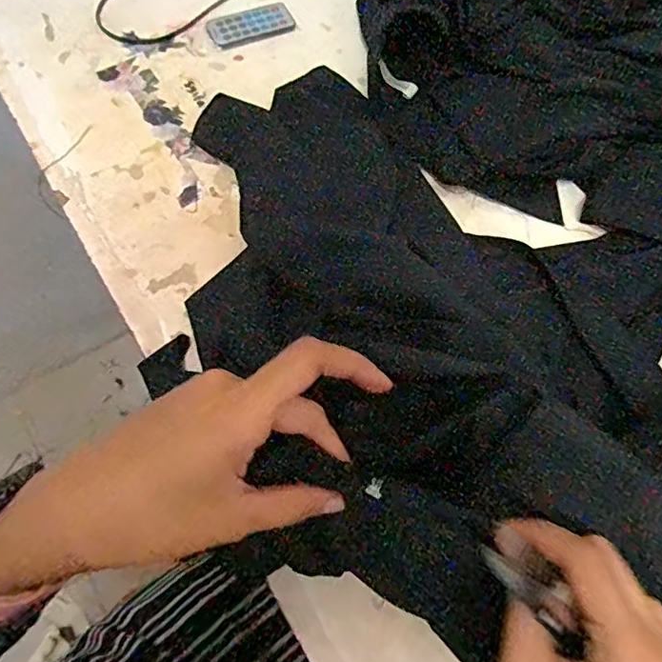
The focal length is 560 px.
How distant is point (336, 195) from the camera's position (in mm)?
454

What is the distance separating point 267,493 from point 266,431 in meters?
0.036

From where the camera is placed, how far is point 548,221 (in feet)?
1.524

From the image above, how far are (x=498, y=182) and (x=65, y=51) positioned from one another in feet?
1.382

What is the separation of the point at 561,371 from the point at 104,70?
0.485m

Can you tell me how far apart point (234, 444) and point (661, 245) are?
0.391m

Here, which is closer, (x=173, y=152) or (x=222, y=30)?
(x=173, y=152)

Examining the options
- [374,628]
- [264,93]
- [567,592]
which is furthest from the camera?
[264,93]

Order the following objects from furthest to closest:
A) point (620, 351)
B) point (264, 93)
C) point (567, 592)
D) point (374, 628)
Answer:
1. point (264, 93)
2. point (620, 351)
3. point (374, 628)
4. point (567, 592)

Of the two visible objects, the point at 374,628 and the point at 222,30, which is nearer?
the point at 374,628

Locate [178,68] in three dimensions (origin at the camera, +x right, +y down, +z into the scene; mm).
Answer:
(-145, -250, 524)

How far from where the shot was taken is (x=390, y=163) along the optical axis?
46.9cm

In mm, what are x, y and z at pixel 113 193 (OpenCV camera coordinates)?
(-180, -115, 473)

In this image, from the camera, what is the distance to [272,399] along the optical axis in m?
0.244

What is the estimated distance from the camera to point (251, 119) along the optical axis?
476mm

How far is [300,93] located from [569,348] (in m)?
0.323

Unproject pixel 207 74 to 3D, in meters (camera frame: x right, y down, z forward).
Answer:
(-0.117, -0.244, 0.522)

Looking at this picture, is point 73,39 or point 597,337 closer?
point 597,337

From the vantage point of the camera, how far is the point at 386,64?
0.503m

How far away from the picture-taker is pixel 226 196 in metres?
0.472

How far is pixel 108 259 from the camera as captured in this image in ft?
1.459

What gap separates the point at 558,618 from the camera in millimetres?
247

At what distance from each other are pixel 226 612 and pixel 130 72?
18.65 inches
